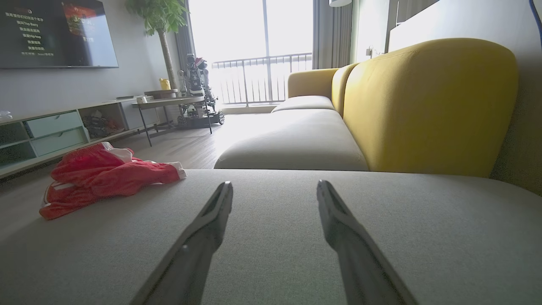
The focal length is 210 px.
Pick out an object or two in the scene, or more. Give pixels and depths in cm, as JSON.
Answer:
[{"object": "yellow backrest", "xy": [423, 106], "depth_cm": 52.2}]

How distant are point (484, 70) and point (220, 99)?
3.852m

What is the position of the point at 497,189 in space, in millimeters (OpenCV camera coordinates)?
(425, 72, 380)

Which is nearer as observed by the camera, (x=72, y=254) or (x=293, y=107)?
(x=72, y=254)

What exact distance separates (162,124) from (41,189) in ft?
5.538

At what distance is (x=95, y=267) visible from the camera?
28.1 centimetres

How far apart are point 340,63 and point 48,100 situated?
347.6 cm

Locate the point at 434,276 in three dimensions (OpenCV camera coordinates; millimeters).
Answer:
(182, 141, 229)

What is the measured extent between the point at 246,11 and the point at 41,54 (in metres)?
2.606

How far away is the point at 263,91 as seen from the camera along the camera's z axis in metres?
3.729

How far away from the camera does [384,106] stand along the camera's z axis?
58.9 cm

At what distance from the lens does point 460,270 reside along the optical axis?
23.3cm

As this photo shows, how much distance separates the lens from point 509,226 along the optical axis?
0.286 m

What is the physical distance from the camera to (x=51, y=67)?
74.93 inches

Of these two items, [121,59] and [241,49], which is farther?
[241,49]

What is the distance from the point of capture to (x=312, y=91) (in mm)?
2524

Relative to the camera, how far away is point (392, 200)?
36.9cm

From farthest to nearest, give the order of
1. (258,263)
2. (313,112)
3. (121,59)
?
1. (121,59)
2. (313,112)
3. (258,263)
